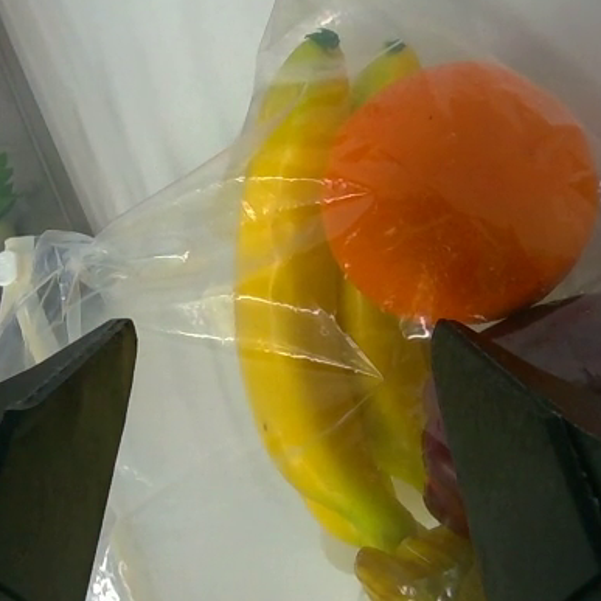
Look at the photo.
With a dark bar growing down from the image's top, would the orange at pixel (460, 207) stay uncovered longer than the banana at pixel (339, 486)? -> no
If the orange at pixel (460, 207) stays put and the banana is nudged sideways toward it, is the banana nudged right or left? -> right
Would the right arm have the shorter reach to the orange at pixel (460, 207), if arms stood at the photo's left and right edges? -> yes
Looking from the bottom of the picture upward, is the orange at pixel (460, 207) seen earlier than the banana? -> no
